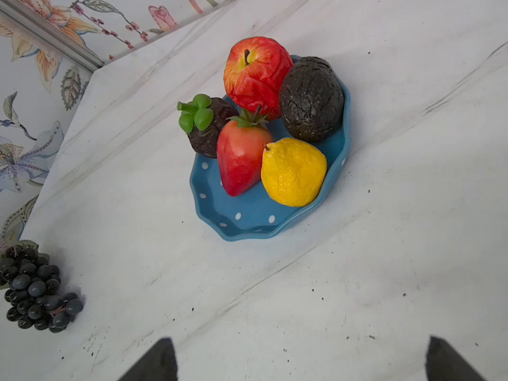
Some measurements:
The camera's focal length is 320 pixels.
In this gripper-camera view, which is farther from the fingertips: the blue dotted fruit bowl near (249, 215) or the lemon?
(a) the blue dotted fruit bowl
(b) the lemon
a
To the gripper's fingertips, which is closer: the red apple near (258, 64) or the avocado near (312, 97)?
(a) the red apple
(b) the avocado
b
